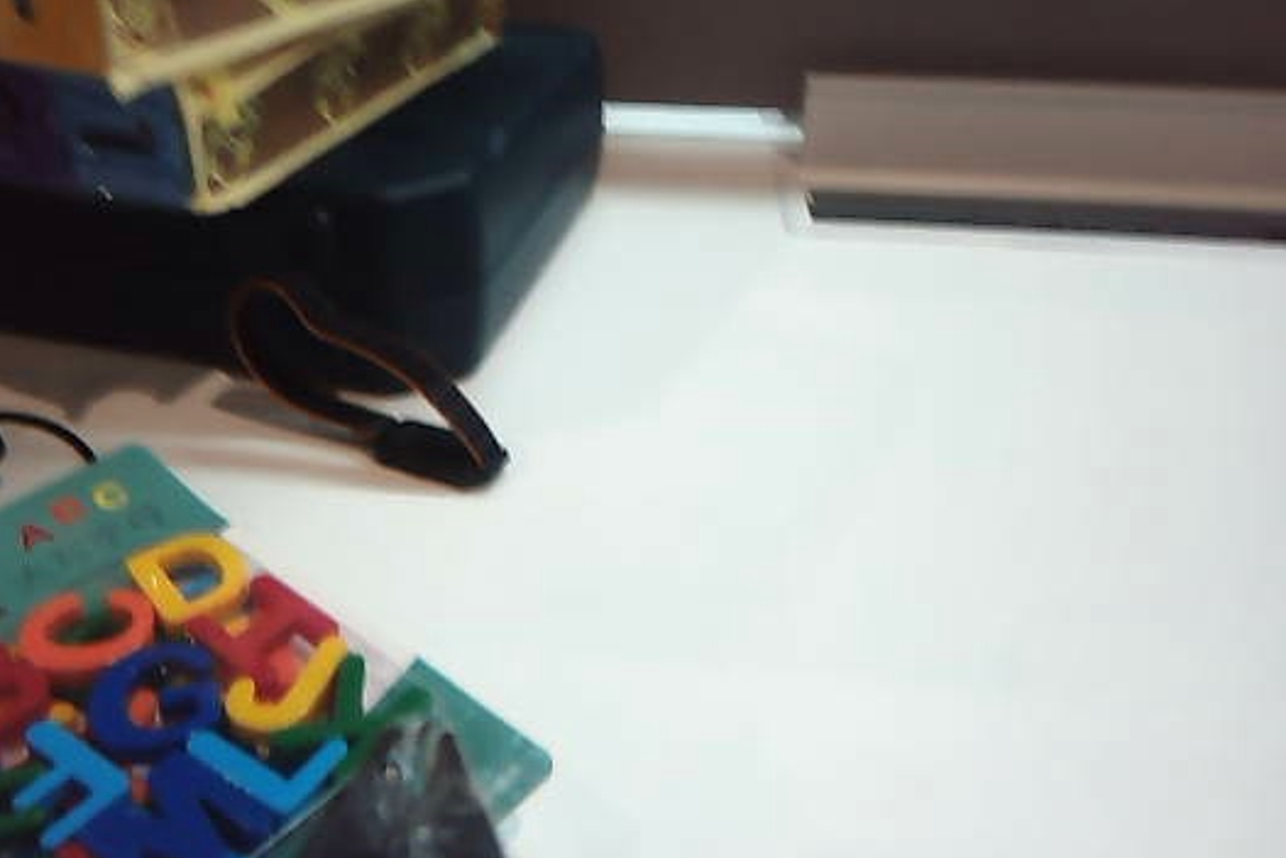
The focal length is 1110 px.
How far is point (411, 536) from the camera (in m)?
0.38
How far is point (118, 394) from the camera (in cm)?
45.4
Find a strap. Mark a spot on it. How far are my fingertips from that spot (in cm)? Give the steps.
Where the fingertips would meet: at (415, 777), depth ≈ 9.5 cm
Strap: at (463, 453), depth ≈ 40.0 cm
Forward = object depth - fingertip depth = 40.0 - 9.5 = 30.5 cm
Right of the fingertips ≈ -1.3 cm
Down from the fingertips ≈ 0.6 cm
Distance = √(forward² + right² + down²) = √(30.5² + (-1.3)² + 0.6²) = 30.5 cm
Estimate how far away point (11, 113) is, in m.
0.39
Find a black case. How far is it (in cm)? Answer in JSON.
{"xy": [431, 221], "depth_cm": 41.9}
